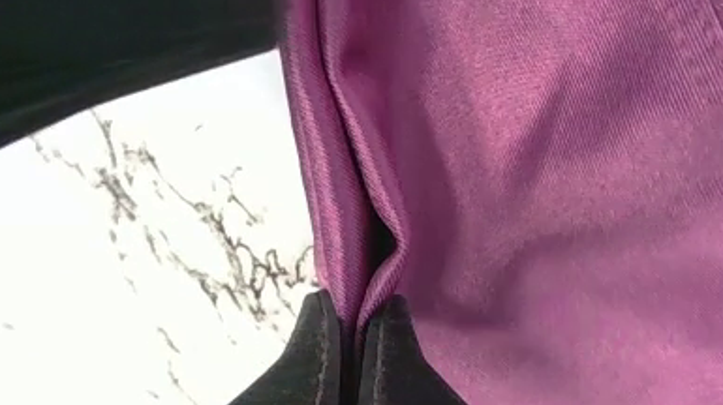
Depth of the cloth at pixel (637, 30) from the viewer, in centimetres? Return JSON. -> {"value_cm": 12.3}
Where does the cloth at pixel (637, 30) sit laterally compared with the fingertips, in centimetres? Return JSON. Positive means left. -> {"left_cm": -4.7}
